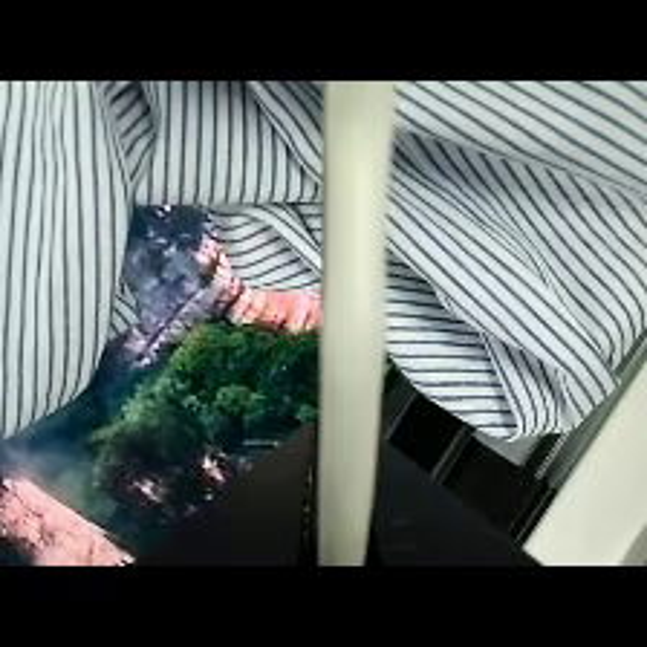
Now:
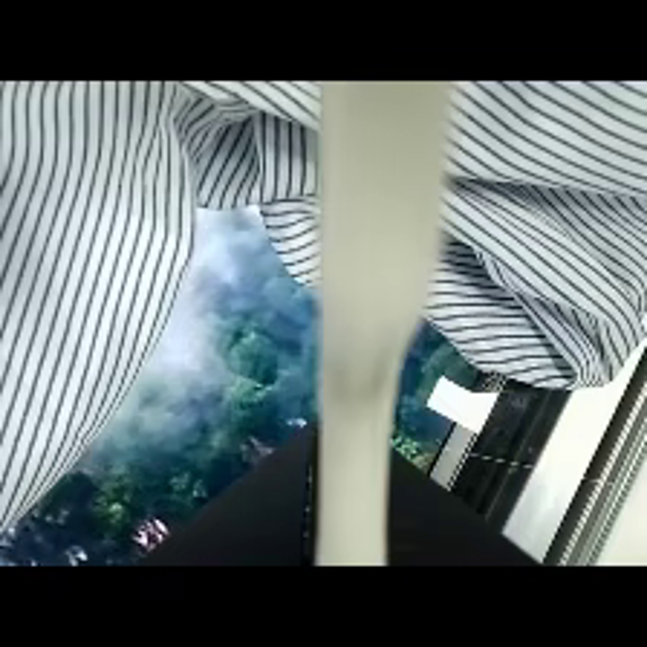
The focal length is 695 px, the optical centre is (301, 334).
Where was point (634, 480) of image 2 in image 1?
out of view
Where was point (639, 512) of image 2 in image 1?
out of view
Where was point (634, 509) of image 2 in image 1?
out of view
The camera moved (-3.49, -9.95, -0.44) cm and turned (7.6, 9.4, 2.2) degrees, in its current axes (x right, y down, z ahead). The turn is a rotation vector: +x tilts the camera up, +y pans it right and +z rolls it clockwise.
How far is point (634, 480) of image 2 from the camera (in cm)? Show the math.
In image 1: out of view, so can't triangulate
Depth by eye ~ 31.2 cm
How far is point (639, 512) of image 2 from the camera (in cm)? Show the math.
In image 1: out of view, so can't triangulate
Depth by eye ~ 31.4 cm
